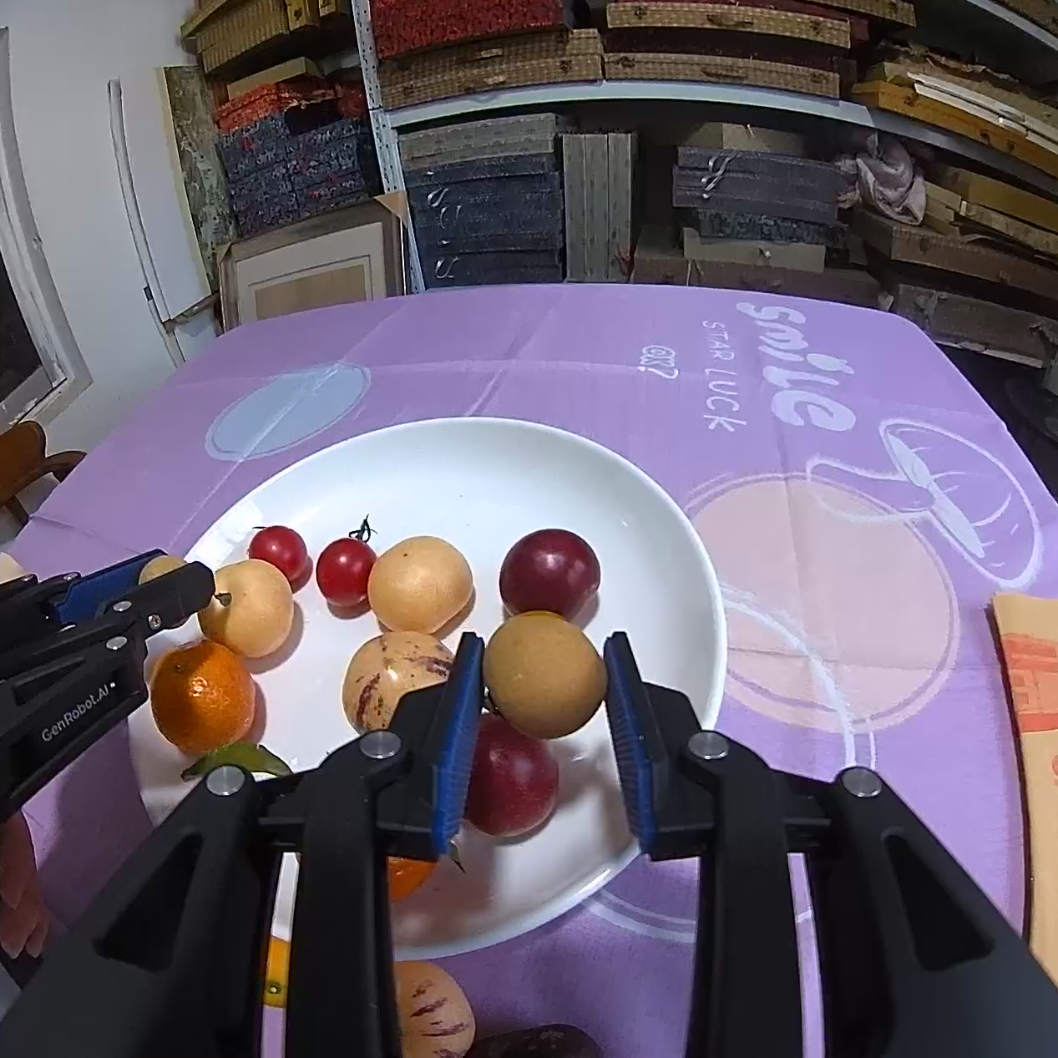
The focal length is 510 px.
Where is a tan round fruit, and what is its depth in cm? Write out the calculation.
Location: (542, 667)
Edges: (497, 629), (588, 720)
Size in pixels = √((588 - 497)² + (720 - 629)²) = 129 px
Actual size ≈ 2.9 cm
Depth = focal length · actual size / size in pixels = 510 · 2.9 / 129 = 11.5 cm
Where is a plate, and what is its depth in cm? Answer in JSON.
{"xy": [477, 483], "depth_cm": 27.2}
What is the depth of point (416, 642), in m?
0.171
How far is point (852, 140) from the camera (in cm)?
81.6
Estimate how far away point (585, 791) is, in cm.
15.6
